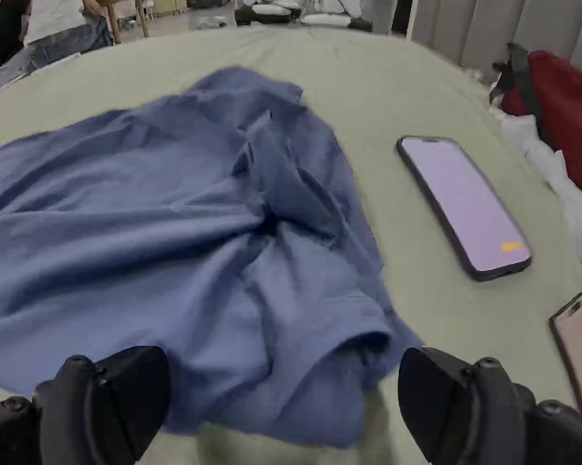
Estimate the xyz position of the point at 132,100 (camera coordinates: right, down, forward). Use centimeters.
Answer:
(-21.7, -18.0, 29.4)

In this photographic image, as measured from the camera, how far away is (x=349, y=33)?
663 millimetres

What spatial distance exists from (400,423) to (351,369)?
3.9 centimetres

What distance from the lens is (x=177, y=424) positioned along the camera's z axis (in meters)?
0.094

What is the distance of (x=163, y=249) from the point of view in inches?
5.31

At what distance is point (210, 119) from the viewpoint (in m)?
0.213

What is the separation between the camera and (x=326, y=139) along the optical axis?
0.208 metres

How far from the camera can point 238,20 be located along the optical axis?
256.1 centimetres

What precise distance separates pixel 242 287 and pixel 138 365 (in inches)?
2.78

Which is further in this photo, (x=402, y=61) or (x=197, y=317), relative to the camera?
(x=402, y=61)

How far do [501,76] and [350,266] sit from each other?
0.466 m

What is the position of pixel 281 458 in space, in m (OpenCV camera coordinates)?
(-0.004, 0.099, 0.089)

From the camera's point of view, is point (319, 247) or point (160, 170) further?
point (160, 170)

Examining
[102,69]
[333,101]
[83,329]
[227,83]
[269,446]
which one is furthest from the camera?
[102,69]

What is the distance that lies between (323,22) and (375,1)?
3.300ft

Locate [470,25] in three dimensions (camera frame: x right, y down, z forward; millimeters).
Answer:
(460, -520, 434)

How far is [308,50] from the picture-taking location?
0.462 m

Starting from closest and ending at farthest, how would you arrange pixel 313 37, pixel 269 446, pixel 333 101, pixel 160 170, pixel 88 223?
pixel 269 446, pixel 88 223, pixel 160 170, pixel 333 101, pixel 313 37

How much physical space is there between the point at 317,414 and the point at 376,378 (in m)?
0.036

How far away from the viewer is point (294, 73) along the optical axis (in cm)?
36.0

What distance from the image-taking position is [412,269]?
156 millimetres

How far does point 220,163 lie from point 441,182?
0.184 meters

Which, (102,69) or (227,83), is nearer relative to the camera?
(227,83)
